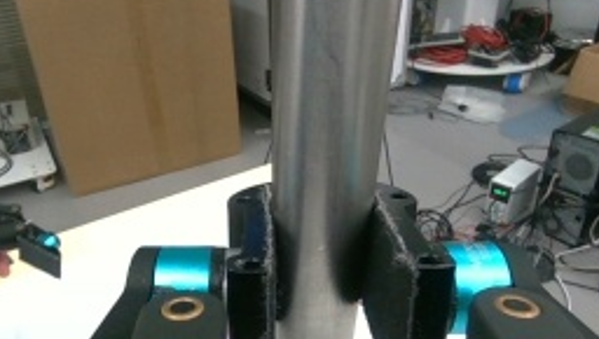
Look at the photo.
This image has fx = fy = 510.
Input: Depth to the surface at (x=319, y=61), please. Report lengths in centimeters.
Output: 7.7 centimeters, roughly.
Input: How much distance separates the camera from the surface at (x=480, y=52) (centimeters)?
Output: The surface at (x=480, y=52) sits about 278.4 centimeters away.
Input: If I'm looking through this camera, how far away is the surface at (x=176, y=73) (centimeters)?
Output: About 192.9 centimeters.
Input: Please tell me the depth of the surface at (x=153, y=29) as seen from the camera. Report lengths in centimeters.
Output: Looks like 182.3 centimeters.
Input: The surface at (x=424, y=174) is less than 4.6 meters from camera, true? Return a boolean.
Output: True
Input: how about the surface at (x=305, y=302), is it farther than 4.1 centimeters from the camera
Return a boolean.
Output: True
